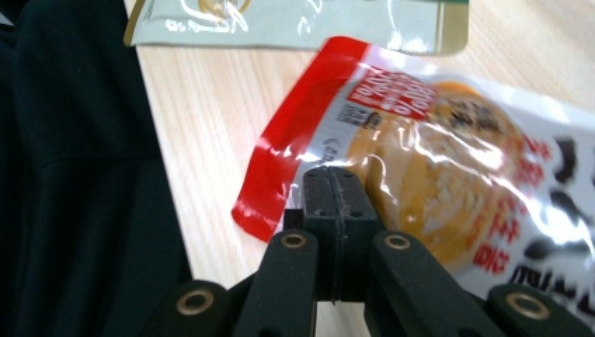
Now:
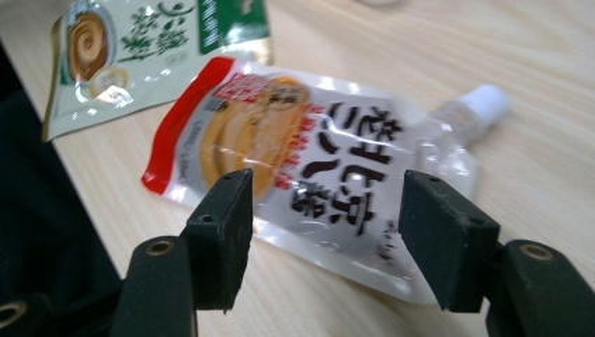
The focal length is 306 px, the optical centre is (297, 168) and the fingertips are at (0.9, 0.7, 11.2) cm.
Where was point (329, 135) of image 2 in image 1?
[570, 197]
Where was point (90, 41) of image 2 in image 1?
out of view
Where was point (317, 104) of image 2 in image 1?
[533, 139]
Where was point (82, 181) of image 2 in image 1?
[162, 114]
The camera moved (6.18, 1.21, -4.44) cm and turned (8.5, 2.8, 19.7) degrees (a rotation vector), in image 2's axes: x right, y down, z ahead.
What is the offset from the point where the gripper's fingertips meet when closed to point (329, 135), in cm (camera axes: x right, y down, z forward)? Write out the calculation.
In image 1: (570, 197)
Lens distortion: small
Without the rotation = (570, 197) rotated by (-8.5, -2.8, -19.7) degrees = (547, 152)
Shift in x = 547 - 329 = 218 px
Pixels from centre = 547 - 297 = 250 px
Depth = (focal length * move right - pixels from centre * move ahead) / shift = (306 * 6.18 - 250 * (-4.44)) / 218 = (1891.08 - (-1110)) / 218 = 3001.08 / 218 = 13.8 cm
Right of the camera = (x - centre x) * depth / focal length = (329 - 297) * 13.8 / 306 = 1.4 cm
Down from the camera = (y - centre y) * depth / focal length = (135 - 168) * 13.8 / 306 = -1.5 cm
From the fingertips = (right, down, depth) - fingertips = (1.4, -1.5, 13.8) - (0.9, 0.7, 11.2) = (0.5, -2.2, 2.6) cm
Would the fingertips close on that exact spot? no
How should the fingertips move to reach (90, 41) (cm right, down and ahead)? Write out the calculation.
In image 1: out of view, so can't triangulate
Depth by eye ~ 22.3 cm
Right of the camera ~ -15.2 cm
Down from the camera ~ -9.4 cm
From the fingertips = (right, down, depth) - fingertips = (-15.2, -9.4, 22.3) - (0.9, 0.7, 11.2) = (-16.1, -10.1, 11.1) cm
Would the fingertips close on that exact spot? no
